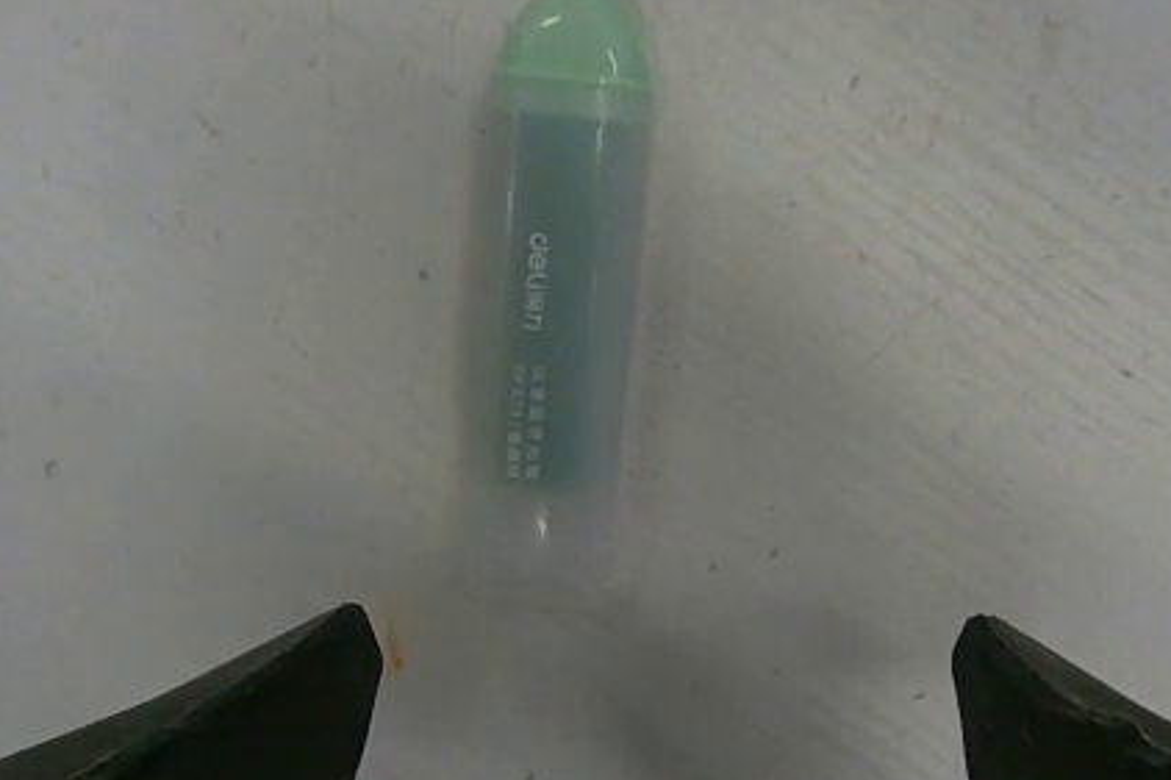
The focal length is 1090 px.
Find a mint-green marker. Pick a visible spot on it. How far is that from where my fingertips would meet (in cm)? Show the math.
Where the fingertips would meet: pixel (662, 640), depth ≈ 14.9 cm
Mint-green marker: pixel (575, 73), depth ≈ 15.0 cm
Ahead = object depth − fingertip depth = 15.0 − 14.9 = 0.1 cm
Right of the fingertips ≈ -1.2 cm
Down from the fingertips ≈ -7.8 cm
Straight-line distance = √(ahead² + right² + down²) = √(0.1² + (-1.2)² + (-7.8)²) = 7.9 cm
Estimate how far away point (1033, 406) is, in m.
0.170
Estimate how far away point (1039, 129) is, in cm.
16.1
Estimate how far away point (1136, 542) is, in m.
0.174
